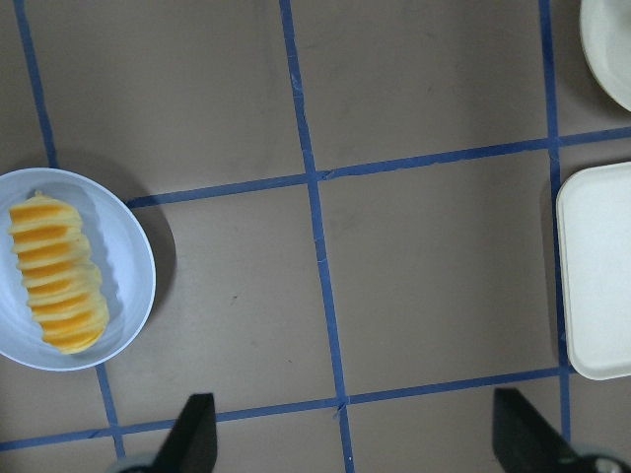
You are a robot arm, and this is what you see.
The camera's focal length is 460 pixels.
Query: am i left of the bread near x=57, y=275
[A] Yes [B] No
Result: [B] No
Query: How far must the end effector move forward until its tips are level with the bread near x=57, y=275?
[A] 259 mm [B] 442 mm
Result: [A] 259 mm
